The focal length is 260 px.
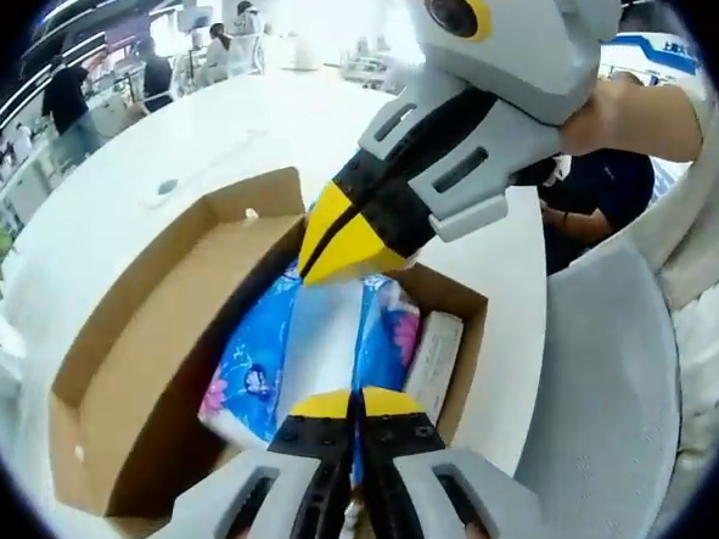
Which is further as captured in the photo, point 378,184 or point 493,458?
point 493,458

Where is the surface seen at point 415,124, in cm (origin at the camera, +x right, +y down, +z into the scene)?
(2.5, -6.5, 10.1)

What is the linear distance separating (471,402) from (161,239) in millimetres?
353

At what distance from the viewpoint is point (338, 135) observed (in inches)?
17.98

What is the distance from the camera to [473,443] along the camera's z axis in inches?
7.11

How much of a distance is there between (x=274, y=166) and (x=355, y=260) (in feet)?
1.122

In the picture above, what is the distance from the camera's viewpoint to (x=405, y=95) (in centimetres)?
10.5

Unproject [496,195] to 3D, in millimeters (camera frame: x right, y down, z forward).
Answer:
(49, -27, 80)

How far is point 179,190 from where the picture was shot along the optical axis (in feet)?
1.057

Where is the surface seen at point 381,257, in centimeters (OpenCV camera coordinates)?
(0.9, -0.5, 10.3)

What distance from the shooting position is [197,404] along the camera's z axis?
13.2 cm

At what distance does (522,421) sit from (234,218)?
1.229 feet

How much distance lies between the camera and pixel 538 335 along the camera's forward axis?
10.03 inches

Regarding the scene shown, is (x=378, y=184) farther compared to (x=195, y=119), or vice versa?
(x=195, y=119)

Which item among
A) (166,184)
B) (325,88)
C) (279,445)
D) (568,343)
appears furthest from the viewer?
(325,88)

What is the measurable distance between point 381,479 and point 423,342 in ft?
0.414

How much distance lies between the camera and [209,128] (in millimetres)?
456

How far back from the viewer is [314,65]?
136.57 inches

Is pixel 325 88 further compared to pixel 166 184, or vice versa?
pixel 325 88

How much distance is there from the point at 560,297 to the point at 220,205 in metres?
0.455

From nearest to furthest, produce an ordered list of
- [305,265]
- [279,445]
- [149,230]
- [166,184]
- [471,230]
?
[279,445]
[471,230]
[305,265]
[149,230]
[166,184]

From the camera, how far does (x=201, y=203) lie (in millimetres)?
247

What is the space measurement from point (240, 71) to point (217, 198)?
9.539 feet
